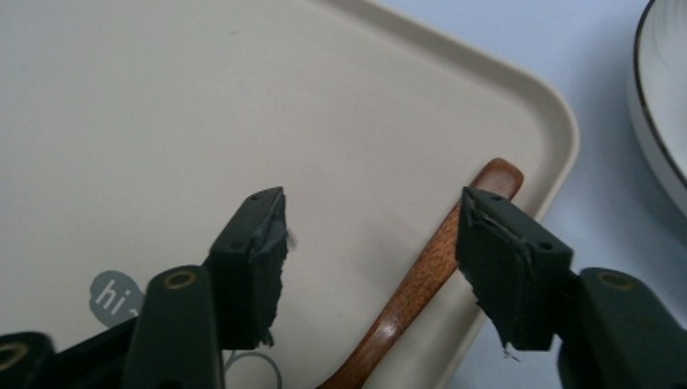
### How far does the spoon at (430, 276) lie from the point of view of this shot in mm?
130 mm.

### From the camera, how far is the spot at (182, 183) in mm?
160 mm.

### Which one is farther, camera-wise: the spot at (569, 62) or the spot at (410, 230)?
The spot at (569, 62).

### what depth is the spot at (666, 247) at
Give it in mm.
137 mm.

